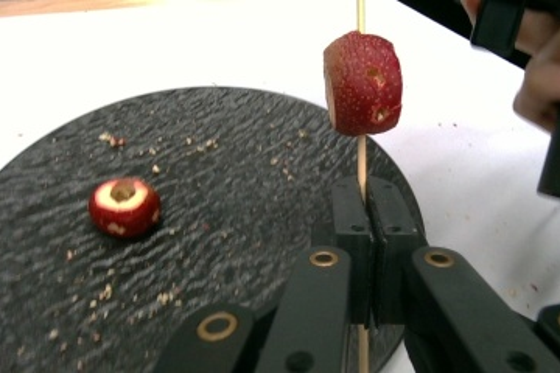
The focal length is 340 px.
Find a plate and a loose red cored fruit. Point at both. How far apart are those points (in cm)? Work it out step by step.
Plate: at (192, 233), depth ~ 17.0 cm
Loose red cored fruit: at (125, 205), depth ~ 15.2 cm
Difference in the image plane ~ 2.8 cm
Depth difference = 17.0 - 15.2 = 1.8 cm
Distance = sqrt(difference in the image plane**2 + depth difference**2) = sqrt(2.8**2 + 1.8**2) = 3.3 cm
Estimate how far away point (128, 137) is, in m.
0.198
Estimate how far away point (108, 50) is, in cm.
28.7
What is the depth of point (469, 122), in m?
0.305
